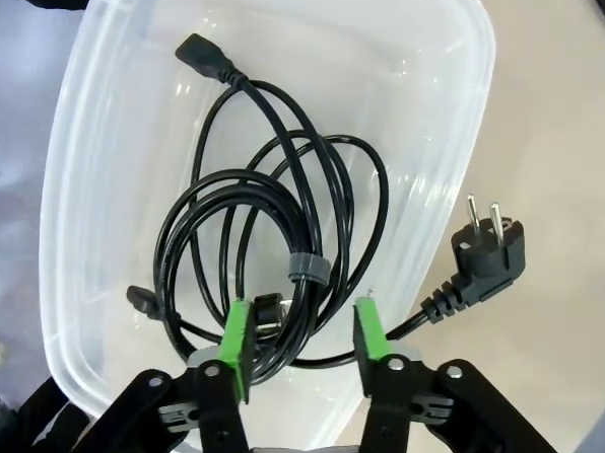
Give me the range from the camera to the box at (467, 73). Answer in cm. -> 14.7
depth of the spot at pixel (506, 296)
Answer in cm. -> 28.3
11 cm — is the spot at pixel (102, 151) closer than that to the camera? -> no
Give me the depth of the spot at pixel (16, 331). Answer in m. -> 1.501
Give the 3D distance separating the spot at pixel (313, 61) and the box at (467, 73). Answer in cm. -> 13.0
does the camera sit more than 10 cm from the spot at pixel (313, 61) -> yes
